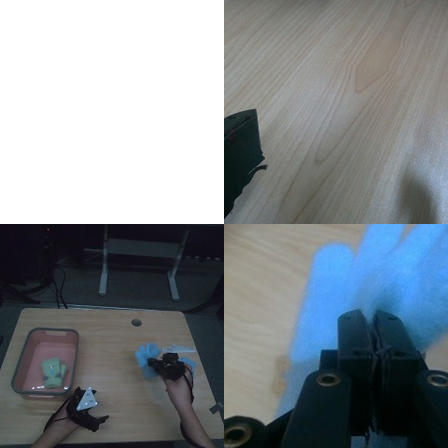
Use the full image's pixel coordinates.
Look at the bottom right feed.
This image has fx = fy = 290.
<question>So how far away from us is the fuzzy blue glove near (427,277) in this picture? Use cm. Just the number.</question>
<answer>11.6</answer>
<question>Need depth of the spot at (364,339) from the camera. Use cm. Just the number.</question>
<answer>8.7</answer>
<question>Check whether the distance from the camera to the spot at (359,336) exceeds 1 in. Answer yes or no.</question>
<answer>Yes</answer>
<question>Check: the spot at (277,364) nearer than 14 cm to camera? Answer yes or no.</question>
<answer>No</answer>
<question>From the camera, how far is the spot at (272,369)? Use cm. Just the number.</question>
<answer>22.7</answer>
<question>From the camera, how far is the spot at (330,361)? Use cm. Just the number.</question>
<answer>8.9</answer>
